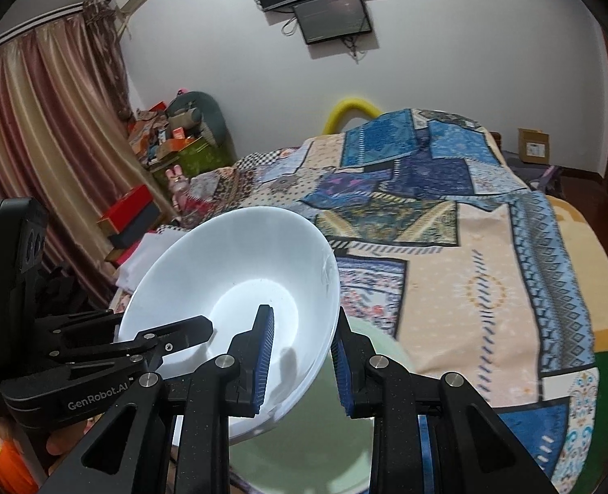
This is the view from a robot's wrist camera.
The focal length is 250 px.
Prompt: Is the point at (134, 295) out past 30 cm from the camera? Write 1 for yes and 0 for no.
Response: 0

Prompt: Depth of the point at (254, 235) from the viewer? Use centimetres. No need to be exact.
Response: approximately 17 cm

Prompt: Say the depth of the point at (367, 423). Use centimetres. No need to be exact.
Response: approximately 17 cm

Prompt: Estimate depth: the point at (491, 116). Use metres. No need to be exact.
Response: approximately 1.09 m

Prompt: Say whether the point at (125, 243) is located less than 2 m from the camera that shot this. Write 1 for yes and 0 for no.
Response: 1

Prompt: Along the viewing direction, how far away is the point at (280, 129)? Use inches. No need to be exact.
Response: approximately 64 in

